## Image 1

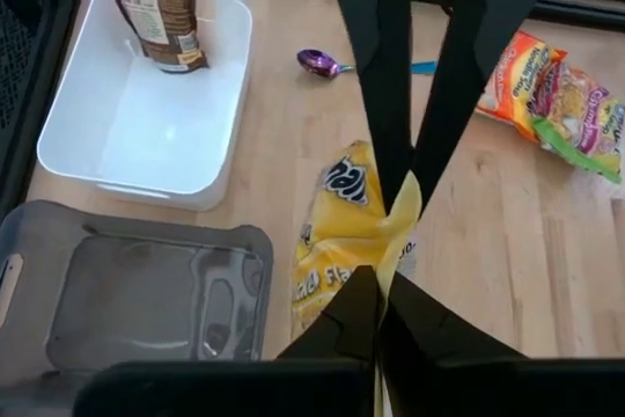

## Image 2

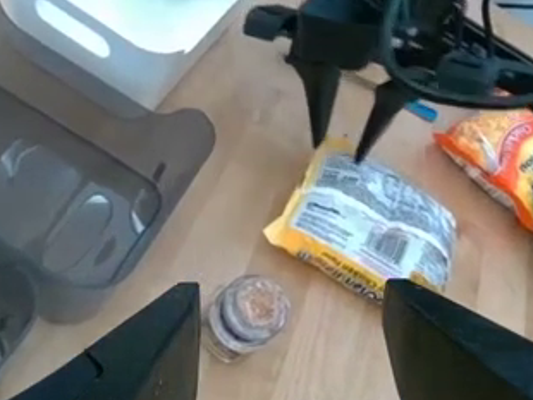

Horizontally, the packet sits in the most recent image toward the right.
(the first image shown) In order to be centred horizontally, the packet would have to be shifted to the left.
